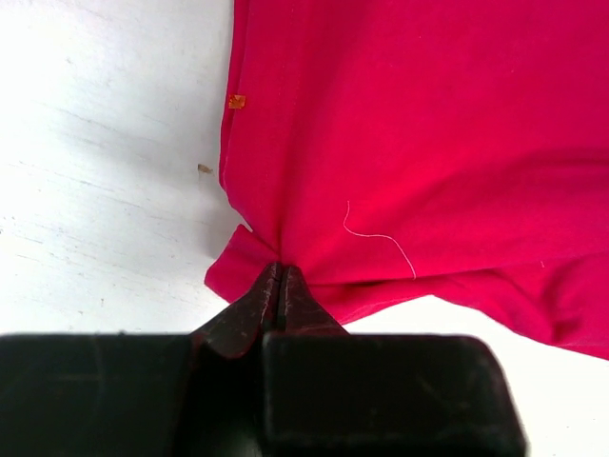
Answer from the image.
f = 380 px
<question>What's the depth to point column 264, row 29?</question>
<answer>14.2 centimeters</answer>
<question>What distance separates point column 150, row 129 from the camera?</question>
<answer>16.5 centimeters</answer>
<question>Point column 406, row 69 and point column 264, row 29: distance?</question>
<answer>5.8 centimeters</answer>
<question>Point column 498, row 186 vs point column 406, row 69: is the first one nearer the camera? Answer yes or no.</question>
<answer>no</answer>
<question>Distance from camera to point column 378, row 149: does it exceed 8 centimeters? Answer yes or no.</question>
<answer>yes</answer>
